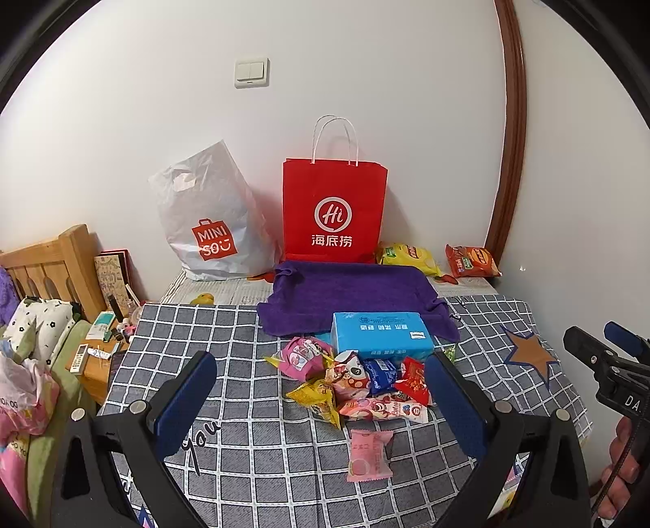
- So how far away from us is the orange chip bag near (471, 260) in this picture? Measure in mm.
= 665
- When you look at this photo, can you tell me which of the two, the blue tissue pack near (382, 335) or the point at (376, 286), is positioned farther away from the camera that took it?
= point at (376, 286)
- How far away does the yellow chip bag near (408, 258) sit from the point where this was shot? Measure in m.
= 0.641
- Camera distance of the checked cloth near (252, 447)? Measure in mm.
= 256
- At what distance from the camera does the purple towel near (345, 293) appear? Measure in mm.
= 556
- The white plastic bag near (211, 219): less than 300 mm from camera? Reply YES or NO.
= NO
